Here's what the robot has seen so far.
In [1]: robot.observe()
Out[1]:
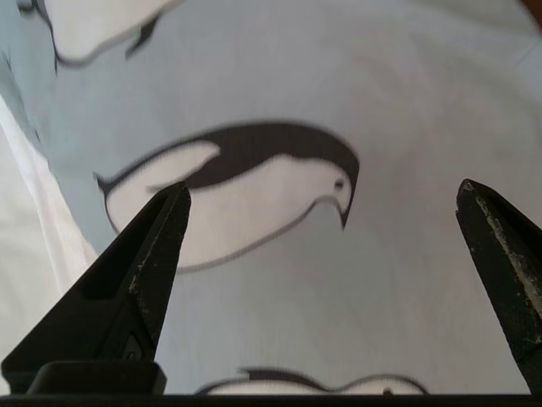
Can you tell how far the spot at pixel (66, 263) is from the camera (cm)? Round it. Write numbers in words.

thirty-eight centimetres

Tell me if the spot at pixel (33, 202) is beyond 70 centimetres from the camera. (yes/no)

no

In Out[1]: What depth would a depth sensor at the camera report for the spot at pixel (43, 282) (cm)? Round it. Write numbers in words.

thirty-eight centimetres

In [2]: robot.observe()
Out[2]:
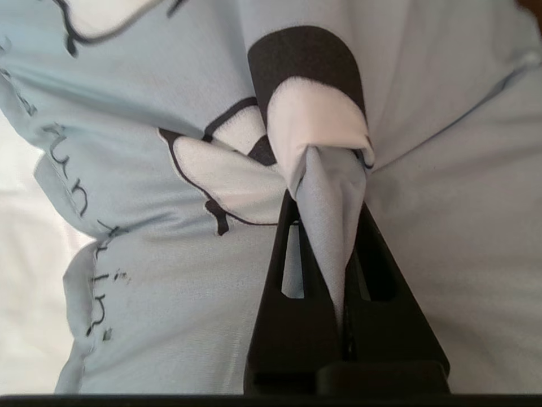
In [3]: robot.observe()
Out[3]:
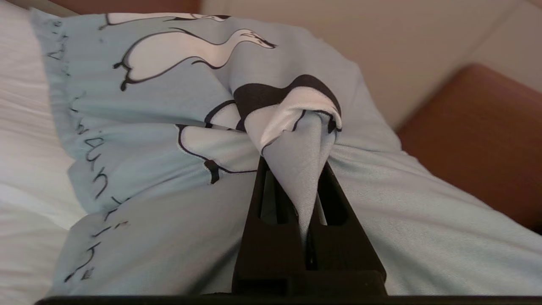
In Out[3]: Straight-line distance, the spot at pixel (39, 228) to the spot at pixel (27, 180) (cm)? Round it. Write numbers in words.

nine centimetres

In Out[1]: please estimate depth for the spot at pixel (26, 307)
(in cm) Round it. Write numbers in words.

thirty-seven centimetres

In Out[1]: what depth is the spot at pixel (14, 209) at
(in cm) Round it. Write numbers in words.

thirty-nine centimetres

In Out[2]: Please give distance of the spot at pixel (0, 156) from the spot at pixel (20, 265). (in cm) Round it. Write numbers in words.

twelve centimetres

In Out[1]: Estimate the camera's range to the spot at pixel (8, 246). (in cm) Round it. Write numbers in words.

thirty-eight centimetres

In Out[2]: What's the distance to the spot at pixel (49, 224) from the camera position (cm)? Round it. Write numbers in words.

forty-one centimetres

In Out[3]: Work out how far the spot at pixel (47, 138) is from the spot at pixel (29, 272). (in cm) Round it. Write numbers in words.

twenty-four centimetres

